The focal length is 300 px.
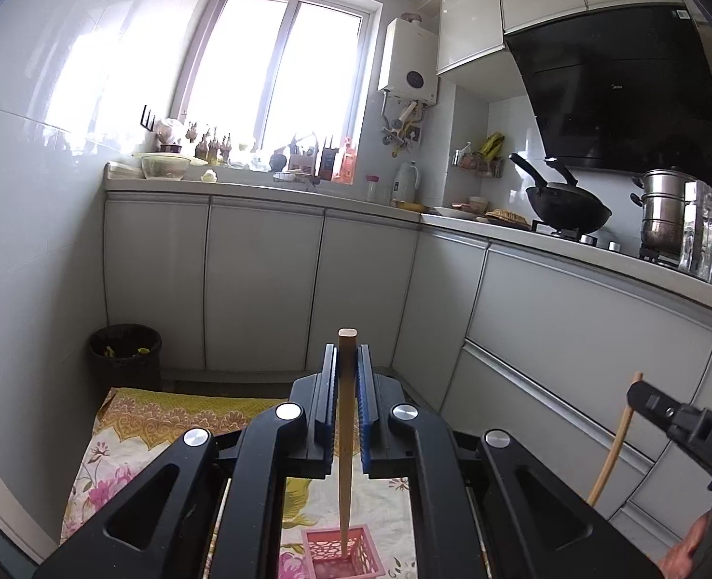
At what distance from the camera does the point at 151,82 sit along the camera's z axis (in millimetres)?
806

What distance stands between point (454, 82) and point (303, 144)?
35.84 inches

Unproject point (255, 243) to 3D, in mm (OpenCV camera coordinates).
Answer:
(-338, -155, 960)

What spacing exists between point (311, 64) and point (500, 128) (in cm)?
116.5

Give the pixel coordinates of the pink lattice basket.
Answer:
[341,559]

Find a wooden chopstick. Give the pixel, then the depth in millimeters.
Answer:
(346, 429), 118 millimeters

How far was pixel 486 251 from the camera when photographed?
85.2 centimetres

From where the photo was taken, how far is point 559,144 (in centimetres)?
93.5

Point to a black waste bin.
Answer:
(125, 355)

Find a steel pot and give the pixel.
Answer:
(662, 217)

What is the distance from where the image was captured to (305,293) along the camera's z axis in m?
1.081

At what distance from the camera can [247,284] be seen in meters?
0.989

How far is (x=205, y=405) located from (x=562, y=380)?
0.820 meters

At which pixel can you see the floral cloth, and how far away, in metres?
(128, 453), 0.335 metres

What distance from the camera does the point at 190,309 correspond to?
0.929 meters

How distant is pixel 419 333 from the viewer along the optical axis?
115.7 cm

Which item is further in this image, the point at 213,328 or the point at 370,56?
the point at 370,56

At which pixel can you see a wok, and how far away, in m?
(566, 207), 0.731 m

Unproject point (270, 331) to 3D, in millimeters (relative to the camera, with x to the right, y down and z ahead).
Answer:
(-318, 158, 1073)

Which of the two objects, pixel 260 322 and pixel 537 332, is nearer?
pixel 537 332

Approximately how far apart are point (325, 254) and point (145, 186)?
0.688 metres

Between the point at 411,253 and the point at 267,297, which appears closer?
the point at 267,297

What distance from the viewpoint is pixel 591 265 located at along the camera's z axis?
52.7 cm
